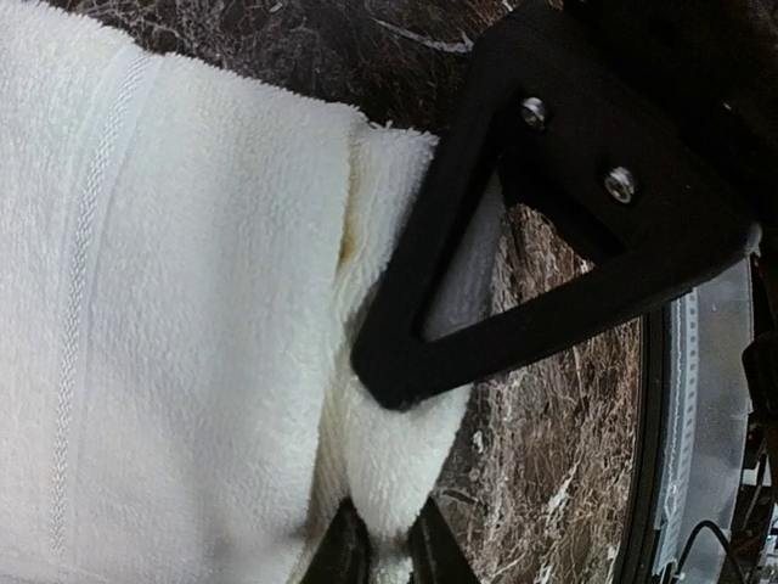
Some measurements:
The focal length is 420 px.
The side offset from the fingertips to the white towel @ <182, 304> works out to 2 in to the left.
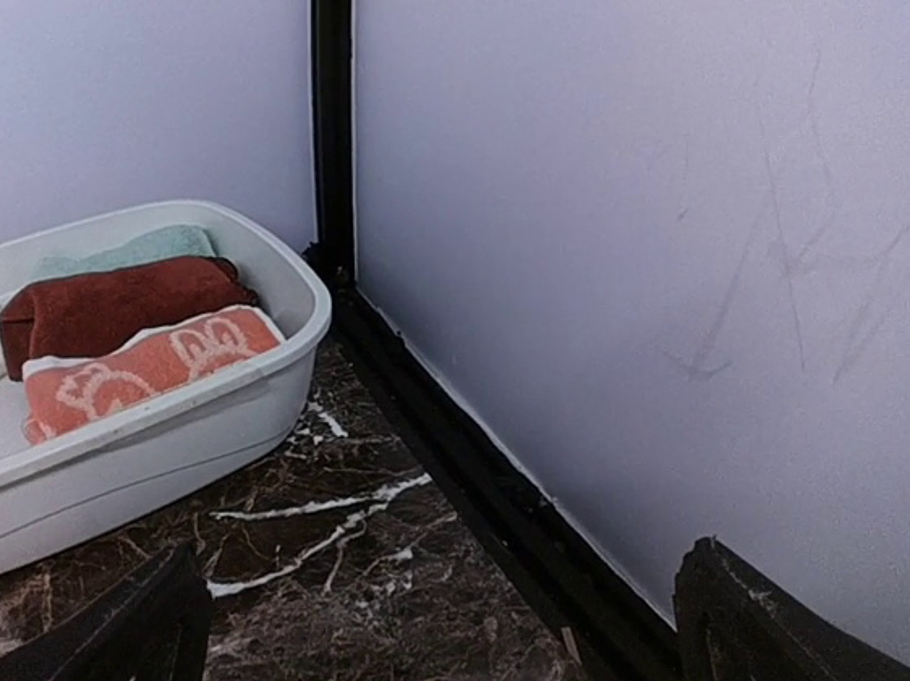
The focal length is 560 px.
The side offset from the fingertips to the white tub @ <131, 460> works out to 5 in to the left.
